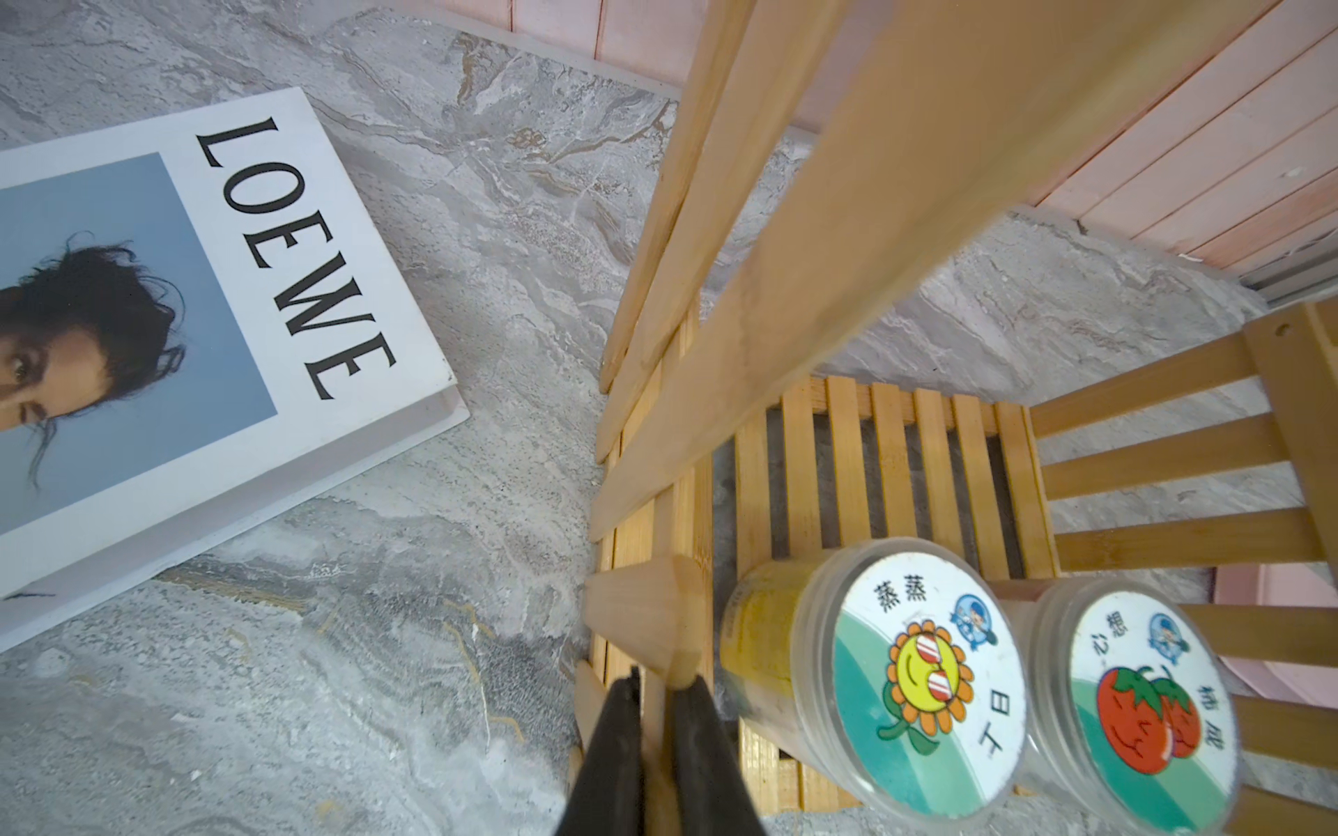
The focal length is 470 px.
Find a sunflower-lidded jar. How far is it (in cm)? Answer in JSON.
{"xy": [871, 660], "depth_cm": 14.5}
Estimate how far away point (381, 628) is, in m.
0.212
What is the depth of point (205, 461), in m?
0.178
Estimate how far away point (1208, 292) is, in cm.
42.6
